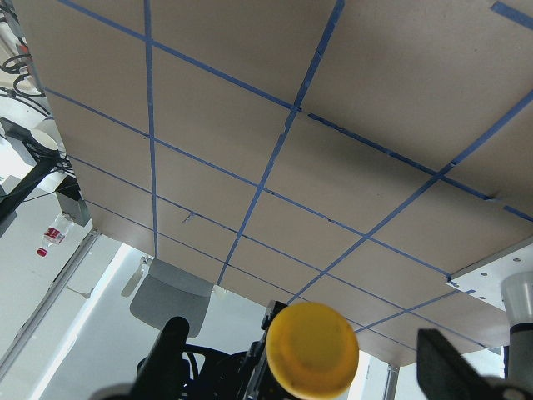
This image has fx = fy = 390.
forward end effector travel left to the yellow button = 8 centimetres
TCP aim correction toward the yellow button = right by 2 centimetres and down by 4 centimetres
